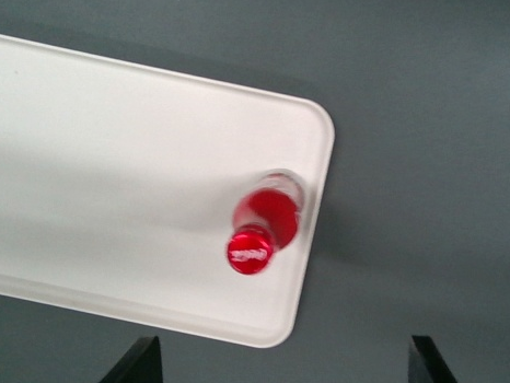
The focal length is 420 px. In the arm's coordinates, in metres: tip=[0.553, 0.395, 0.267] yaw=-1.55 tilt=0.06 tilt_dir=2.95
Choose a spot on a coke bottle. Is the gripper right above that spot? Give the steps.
Coke bottle: pixel (263, 224)
Going straight down, the gripper lands at: (298, 227)
Gap right in the image ≈ -0.020 m
Gap up in the image ≈ 0.015 m
Image right, in the arm's axes = (cos(yaw), sin(yaw)) = (cos(-1.55), sin(-1.55)) = (0.021, -1.000)
Image up, in the arm's axes = (-sin(yaw), cos(yaw)) = (1.000, 0.021)
Move = gap right * image right + gap up * image up = -0.020 * (0.021, -1.000) + 0.015 * (1.000, 0.021) = (0.015, 0.020) m
New position = tip + move = (0.553, 0.395) + (0.015, 0.020) = (0.568, 0.415) m
Length of the move = sqrt(0.015^2 + 0.020^2) = 0.025 m
Lined up (within 0.02 m)? 0.025 >= 0.02, so no
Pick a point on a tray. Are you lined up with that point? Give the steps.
Tray: pixel (95, 155)
Going straight down, the gripper lands at: (298, 227)
Gap right in the image ≈ -0.210 m
Gap up in the image ≈ 0.049 m
Image right, in the arm's axes = (cos(yaw), sin(yaw)) = (cos(-1.55), sin(-1.55)) = (0.021, -1.000)
Image up, in the arm's axes = (-sin(yaw), cos(yaw)) = (1.000, 0.021)
Move = gap right * image right + gap up * image up = -0.210 * (0.021, -1.000) + 0.049 * (1.000, 0.021) = (0.045, 0.211) m
New position = tip + move = (0.553, 0.395) + (0.045, 0.211) = (0.598, 0.606) m
Length of the move = sqrt(0.045^2 + 0.211^2) = 0.216 m
Lined up (within 0.02 m)? 0.216 >= 0.02, so no
